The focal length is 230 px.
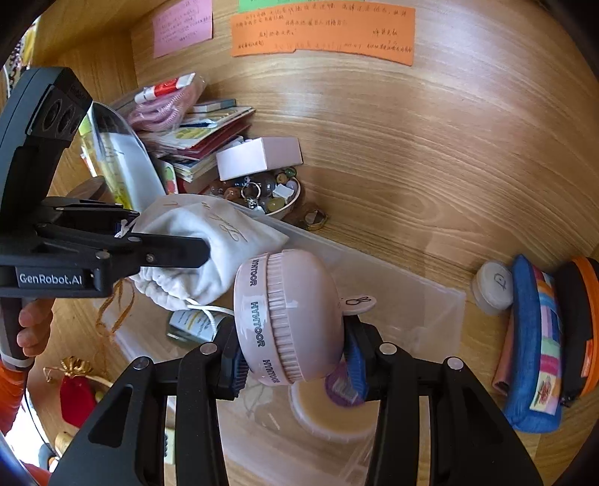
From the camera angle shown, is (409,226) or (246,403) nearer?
(246,403)

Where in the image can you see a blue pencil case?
(535, 347)

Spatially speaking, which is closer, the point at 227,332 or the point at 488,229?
the point at 227,332

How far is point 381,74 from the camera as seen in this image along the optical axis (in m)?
0.16

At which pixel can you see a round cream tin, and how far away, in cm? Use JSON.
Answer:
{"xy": [329, 411], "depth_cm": 10.2}

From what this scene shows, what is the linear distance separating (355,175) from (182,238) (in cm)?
20.3

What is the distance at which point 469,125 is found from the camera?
14.8cm

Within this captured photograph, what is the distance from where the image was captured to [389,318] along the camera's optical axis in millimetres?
194

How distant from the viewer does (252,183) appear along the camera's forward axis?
0.25 metres

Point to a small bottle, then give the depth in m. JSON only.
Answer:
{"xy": [191, 325], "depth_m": 0.160}

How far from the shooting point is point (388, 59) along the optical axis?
0.15m

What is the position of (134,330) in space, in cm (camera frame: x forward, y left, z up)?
(19.7, 17.6, -8.9)

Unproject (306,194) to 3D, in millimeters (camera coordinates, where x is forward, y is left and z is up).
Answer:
(301, -14, 72)

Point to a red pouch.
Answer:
(76, 396)

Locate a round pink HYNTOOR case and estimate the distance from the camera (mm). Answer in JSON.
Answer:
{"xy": [288, 318], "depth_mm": 77}

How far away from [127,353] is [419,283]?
0.923 ft

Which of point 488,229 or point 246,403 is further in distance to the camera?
point 488,229

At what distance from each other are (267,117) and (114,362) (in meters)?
0.34

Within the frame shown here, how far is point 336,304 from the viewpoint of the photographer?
8.6 centimetres

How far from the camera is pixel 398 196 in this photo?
0.24 meters

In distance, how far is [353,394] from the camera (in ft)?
0.35

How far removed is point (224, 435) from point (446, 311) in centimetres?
20.5
